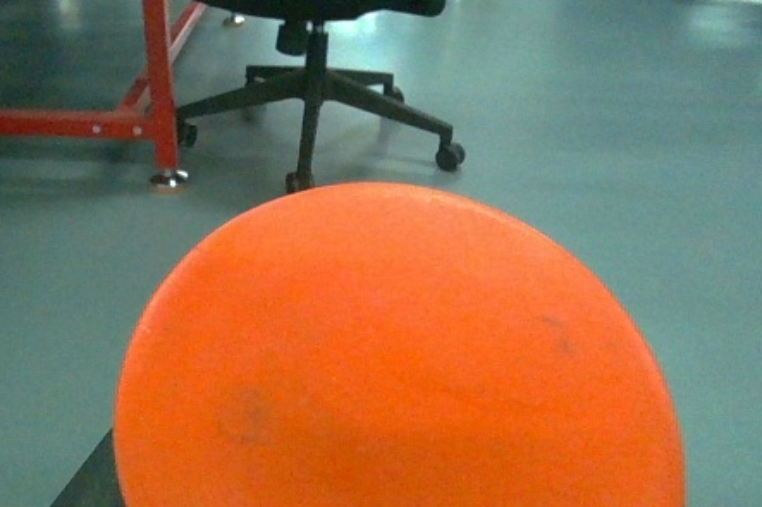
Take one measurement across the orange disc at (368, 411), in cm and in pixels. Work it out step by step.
Physical size ≈ 5.1 cm
Edge pixels: (116, 411), (673, 411)
Apparent size = 673 - 116 = 557 px
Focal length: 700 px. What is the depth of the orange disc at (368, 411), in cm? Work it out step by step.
Depth = focal length × physical size / apparent size = 700 × 5.1 / 557 = 6.4 cm
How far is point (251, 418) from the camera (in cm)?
6.2
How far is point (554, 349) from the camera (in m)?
0.061
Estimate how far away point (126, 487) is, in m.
0.059
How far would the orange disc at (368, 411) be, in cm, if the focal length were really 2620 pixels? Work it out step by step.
Depth = focal length × physical size / apparent size = 2620 × 5.1 / 557 = 24.0 cm
